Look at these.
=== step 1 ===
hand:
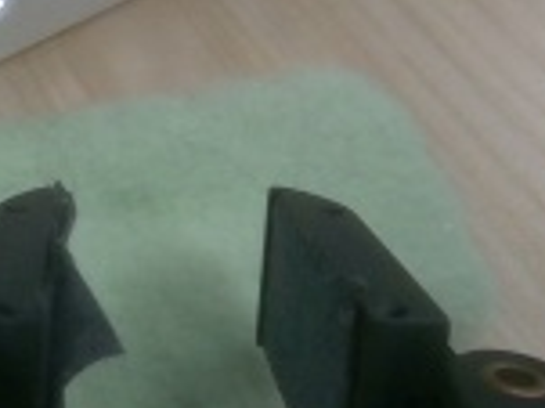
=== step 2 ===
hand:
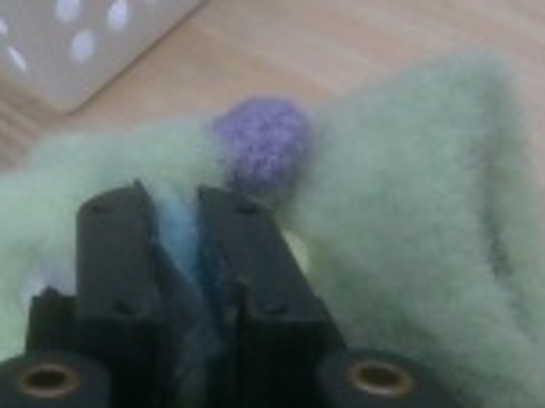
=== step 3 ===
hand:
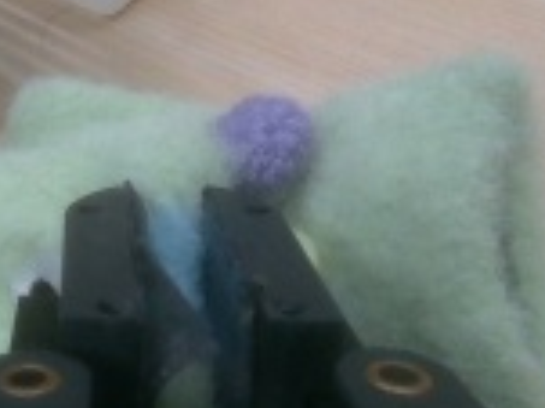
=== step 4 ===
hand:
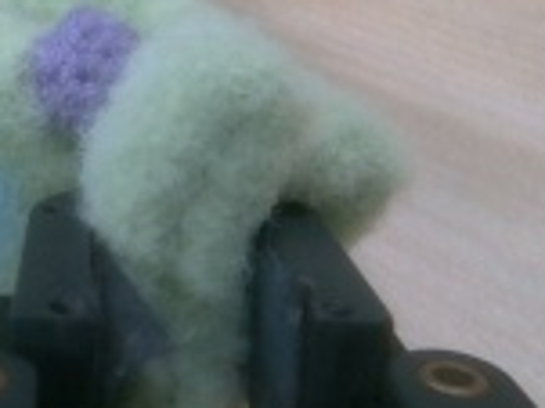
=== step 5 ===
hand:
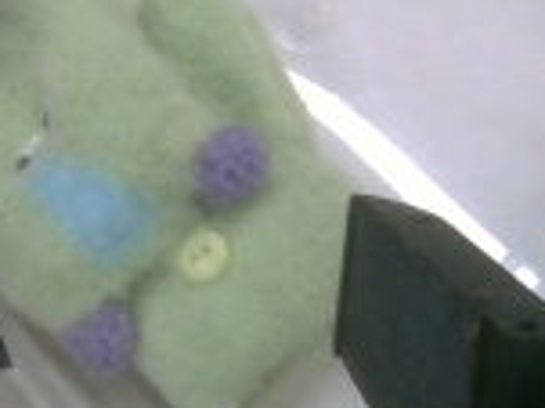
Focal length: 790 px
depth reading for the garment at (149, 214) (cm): 15.8
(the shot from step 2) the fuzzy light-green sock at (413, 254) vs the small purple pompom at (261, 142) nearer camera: fuzzy light-green sock
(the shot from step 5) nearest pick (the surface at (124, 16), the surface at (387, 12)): surface at (124, 16)
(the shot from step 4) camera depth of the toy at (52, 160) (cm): 9.2
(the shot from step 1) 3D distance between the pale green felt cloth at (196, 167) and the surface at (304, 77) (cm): 3.2
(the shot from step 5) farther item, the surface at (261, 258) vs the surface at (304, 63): surface at (304, 63)
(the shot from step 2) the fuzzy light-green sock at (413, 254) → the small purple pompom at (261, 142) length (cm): 4.1
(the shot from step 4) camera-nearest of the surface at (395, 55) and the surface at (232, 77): surface at (232, 77)
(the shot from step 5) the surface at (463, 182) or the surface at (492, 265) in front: surface at (492, 265)
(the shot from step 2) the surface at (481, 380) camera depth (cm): 10.5
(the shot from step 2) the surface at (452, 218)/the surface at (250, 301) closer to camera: surface at (250, 301)
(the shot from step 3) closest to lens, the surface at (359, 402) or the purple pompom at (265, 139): surface at (359, 402)
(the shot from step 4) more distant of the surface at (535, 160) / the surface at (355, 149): surface at (535, 160)
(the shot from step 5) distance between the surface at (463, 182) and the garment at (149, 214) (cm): 8.2
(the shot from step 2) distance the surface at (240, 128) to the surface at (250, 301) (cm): 8.6
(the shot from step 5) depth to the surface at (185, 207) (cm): 16.1
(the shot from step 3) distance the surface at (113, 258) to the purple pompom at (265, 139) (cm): 6.1
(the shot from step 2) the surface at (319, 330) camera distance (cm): 7.9
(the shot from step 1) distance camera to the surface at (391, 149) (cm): 16.5
